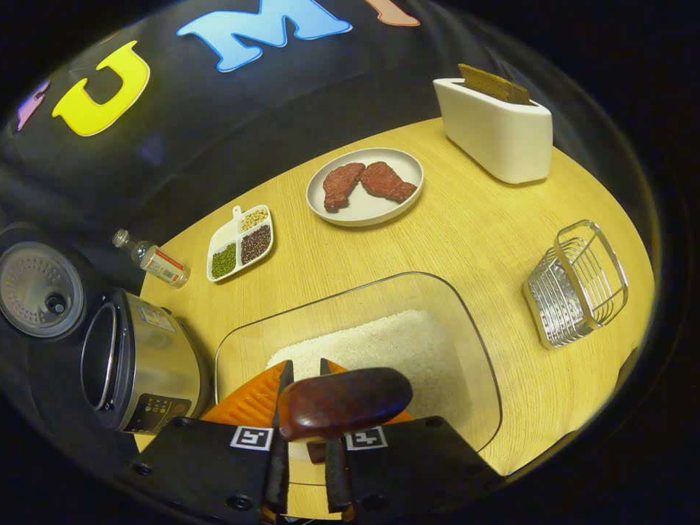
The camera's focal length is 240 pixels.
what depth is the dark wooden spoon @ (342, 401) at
5.7 cm.
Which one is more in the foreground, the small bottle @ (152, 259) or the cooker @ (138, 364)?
The cooker.
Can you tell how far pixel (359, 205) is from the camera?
36.7 cm.
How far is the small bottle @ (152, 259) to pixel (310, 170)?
40.5 cm.
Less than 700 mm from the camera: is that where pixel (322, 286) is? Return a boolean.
True
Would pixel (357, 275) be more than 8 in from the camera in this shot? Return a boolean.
True
